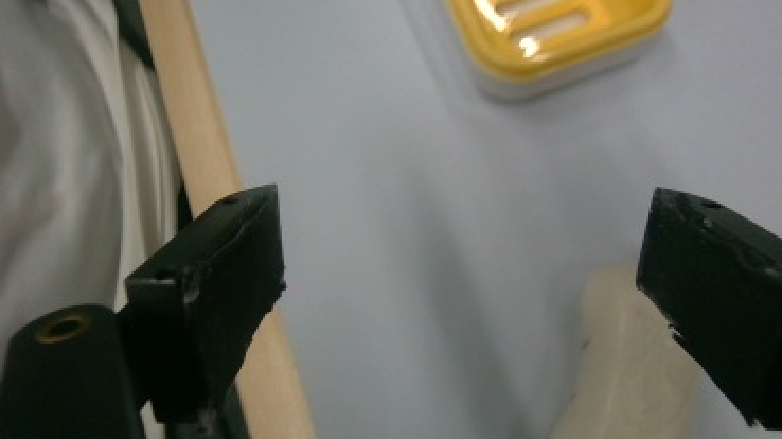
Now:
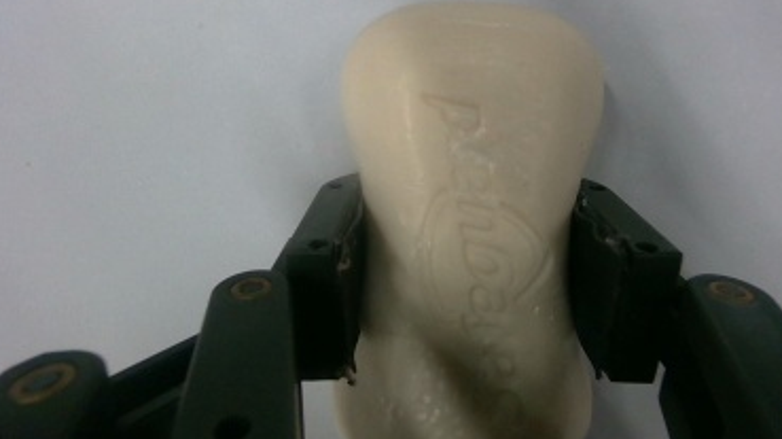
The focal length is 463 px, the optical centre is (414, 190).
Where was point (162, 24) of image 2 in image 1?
[472, 225]
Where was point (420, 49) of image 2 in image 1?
[627, 285]
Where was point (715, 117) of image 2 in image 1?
hidden
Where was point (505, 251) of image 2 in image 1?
[657, 396]
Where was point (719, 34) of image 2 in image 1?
hidden
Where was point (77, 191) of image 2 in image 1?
[403, 300]
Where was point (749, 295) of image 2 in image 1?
on the gripper
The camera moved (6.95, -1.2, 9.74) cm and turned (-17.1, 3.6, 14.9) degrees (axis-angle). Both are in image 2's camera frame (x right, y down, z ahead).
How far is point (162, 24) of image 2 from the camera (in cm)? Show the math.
Same point in image 1: (472, 225)
Lens distortion: small
Corrected for the turn = (472, 225) rotated by (17.1, -3.6, -14.9) degrees = (433, 74)
Parallax in x = 433 - 162 = 271 px
Pixels from centre = 433 - 414 = 19 px
Depth = (focal length * move right - pixels from centre * move ahead) / parallax = (463 * 6.95 - 19 * 9.74) / 271 = (3217.85 - 185.06) / 271 = 3032.79 / 271 = 11.2 cm
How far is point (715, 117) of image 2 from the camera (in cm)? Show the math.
Same point in image 1: hidden, so can't triangulate
Depth by eye: about 11.1 cm
